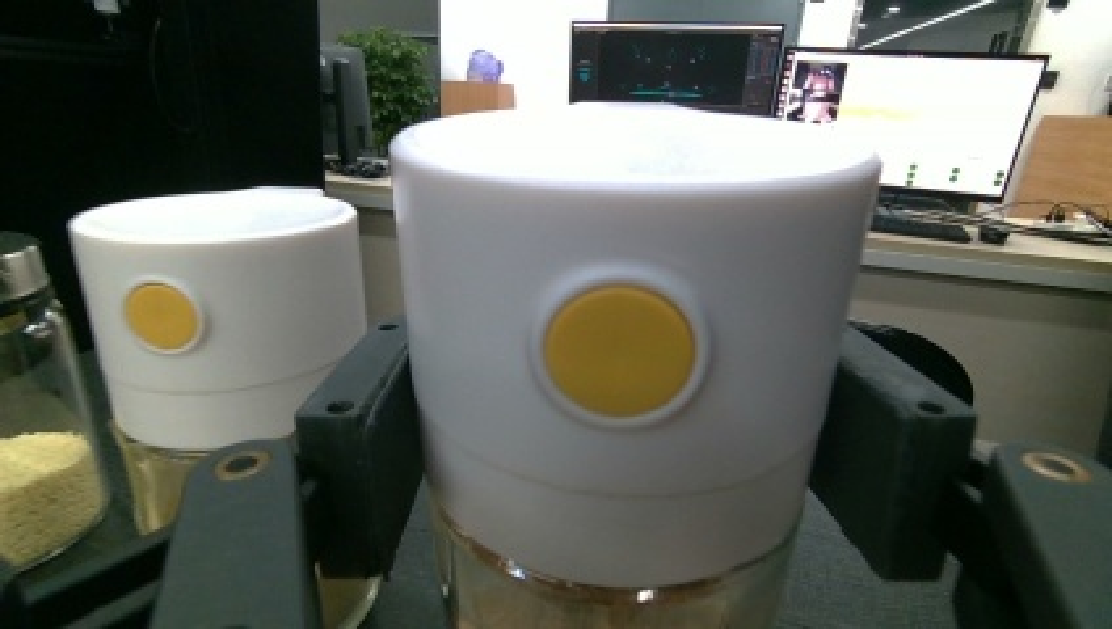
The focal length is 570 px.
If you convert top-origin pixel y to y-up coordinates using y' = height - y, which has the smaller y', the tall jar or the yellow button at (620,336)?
the tall jar
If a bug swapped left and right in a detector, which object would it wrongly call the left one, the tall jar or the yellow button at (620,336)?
the yellow button
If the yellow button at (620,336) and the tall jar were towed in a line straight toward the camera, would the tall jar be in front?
no
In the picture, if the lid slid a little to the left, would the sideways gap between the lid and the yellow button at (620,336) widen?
yes
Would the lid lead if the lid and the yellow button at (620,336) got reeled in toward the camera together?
no
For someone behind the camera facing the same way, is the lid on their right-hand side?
no
